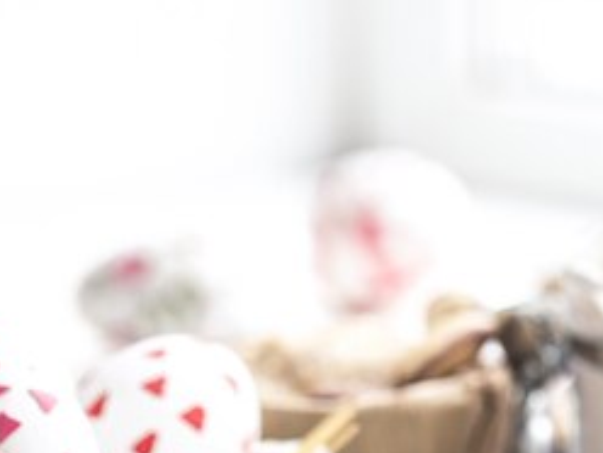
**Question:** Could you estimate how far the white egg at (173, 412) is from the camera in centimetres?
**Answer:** 76.6 centimeters

